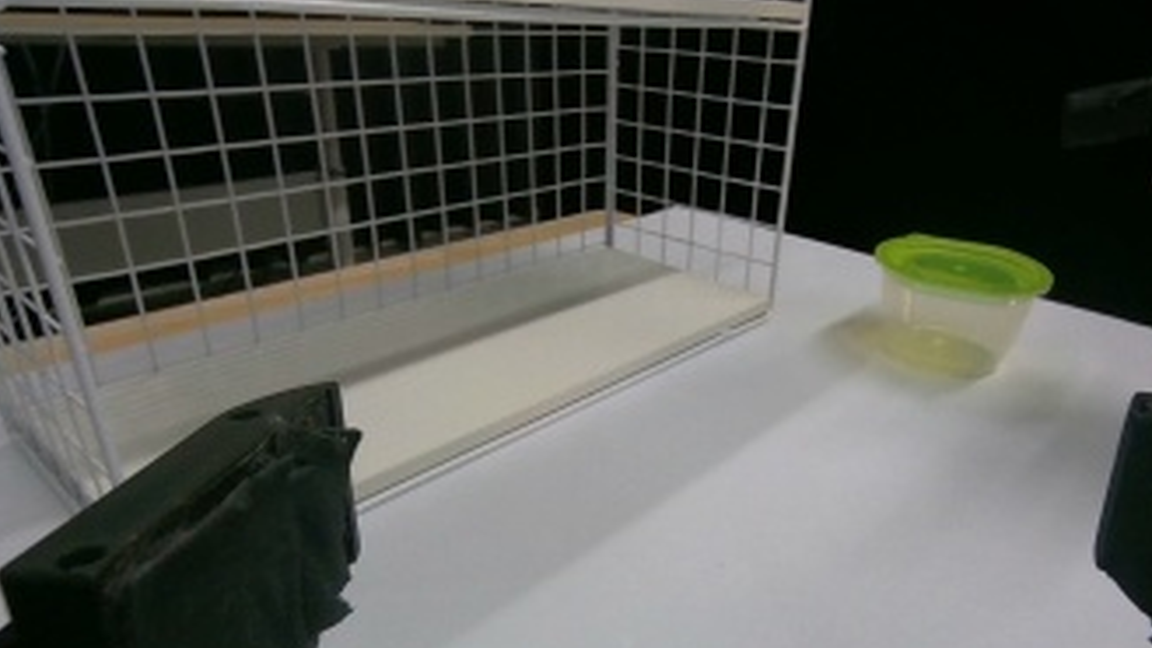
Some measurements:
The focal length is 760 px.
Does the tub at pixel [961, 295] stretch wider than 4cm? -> Yes.
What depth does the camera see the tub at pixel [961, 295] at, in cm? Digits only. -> 42.8
